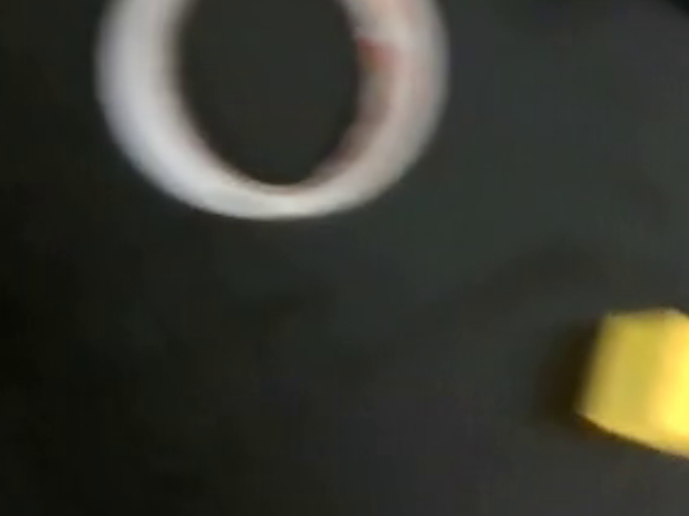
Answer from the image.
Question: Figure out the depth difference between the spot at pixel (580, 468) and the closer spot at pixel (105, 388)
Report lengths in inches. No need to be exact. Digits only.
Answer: 3

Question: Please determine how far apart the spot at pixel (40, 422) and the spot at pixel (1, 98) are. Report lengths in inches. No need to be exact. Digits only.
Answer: 4

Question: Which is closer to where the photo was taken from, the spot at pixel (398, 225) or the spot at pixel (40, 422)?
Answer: spot at pixel (40, 422)

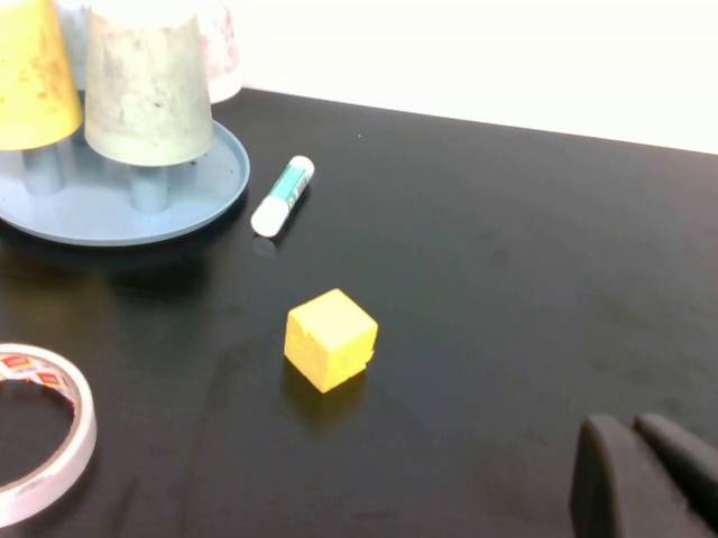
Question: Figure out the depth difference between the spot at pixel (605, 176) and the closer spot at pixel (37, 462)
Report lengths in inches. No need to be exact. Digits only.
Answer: 13

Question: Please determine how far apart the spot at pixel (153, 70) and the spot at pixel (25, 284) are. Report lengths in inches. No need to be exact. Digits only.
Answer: 6

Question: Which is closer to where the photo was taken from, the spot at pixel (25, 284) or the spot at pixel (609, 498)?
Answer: spot at pixel (609, 498)

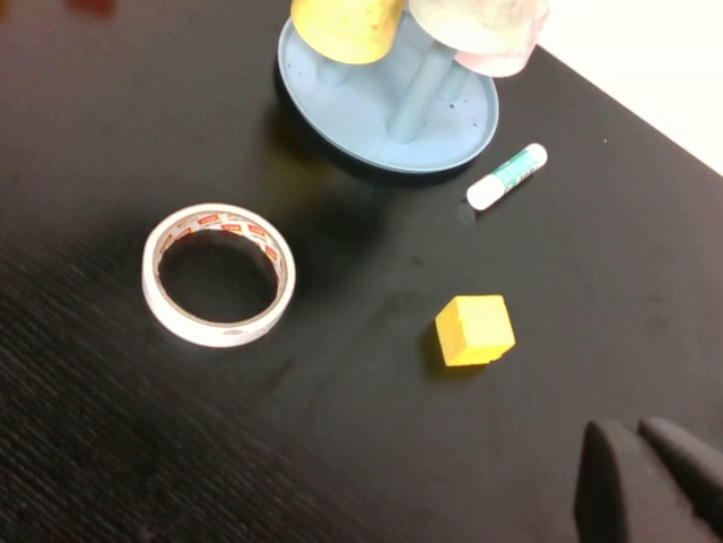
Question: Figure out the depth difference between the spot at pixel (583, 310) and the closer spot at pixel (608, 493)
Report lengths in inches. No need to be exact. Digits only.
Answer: 18

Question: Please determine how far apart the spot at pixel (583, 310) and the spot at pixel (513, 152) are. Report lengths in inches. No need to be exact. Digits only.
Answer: 6

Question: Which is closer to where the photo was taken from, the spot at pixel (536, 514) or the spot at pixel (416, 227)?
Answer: spot at pixel (536, 514)

